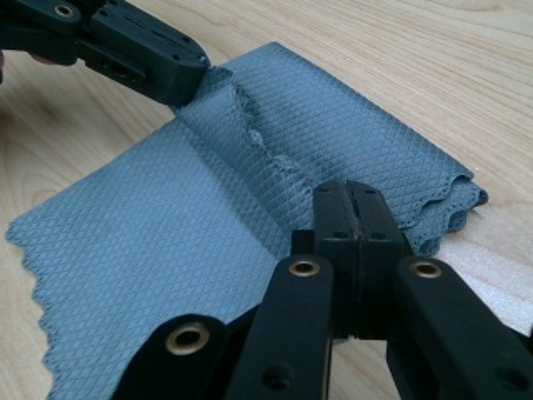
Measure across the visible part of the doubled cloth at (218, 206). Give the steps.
Physical size ≈ 14.8 cm
Endpoints: (35, 288), (402, 125)
Size in pixels = √((402 − 35)² + (288 − 125)²) = 402 px
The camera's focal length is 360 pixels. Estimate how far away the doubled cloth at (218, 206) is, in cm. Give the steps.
Distance from the camera = focal length × physical size ÷ size in pixels = 360 × 14.8 ÷ 402 = 13.3 cm
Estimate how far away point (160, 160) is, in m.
0.16
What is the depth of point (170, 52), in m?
0.14
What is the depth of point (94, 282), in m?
0.14
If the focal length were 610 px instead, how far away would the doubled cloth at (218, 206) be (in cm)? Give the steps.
Distance from the camera = focal length × physical size ÷ size in pixels = 610 × 14.8 ÷ 402 = 22.5 cm
